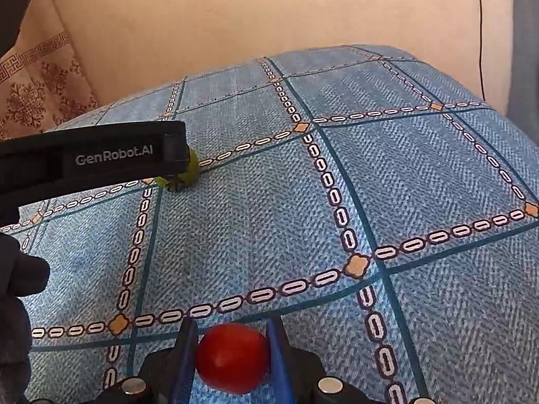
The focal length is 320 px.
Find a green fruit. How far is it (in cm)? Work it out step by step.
Pixel: (173, 184)
Edges: (165, 188), (198, 160)
Size in pixels = sqrt((198 - 165)^2 + (188 - 160)^2) = 43 px
Real size ≈ 3.0 cm
Distance from the camera = focal length * real size / size in pixels = 320 * 3.0 / 43 = 22.3 cm
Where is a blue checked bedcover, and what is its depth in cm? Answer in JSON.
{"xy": [364, 202], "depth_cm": 16.0}
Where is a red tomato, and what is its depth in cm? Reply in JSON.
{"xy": [233, 355], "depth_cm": 10.5}
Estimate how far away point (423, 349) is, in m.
0.102
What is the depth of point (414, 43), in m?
0.801
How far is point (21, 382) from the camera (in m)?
0.103
